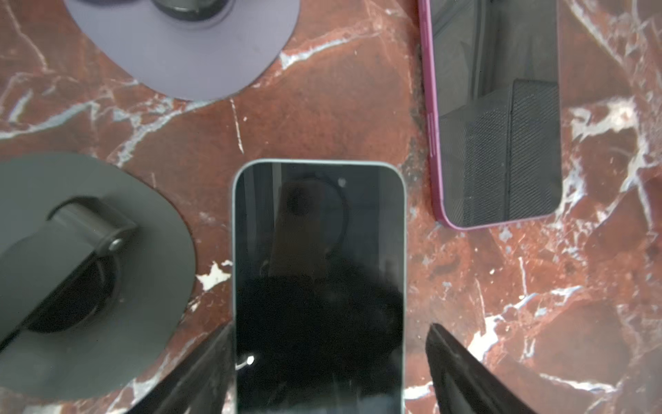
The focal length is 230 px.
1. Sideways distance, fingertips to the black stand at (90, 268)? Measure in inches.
3.3 in left
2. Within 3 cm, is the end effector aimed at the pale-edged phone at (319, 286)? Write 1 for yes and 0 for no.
1
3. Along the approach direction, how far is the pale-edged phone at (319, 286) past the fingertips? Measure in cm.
0.9 cm
